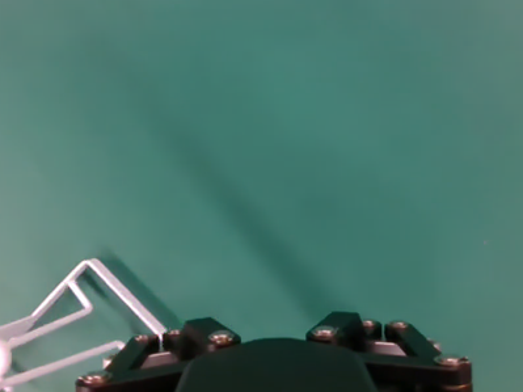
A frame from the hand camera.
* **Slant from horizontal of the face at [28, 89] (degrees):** 0
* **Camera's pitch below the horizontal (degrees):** 82
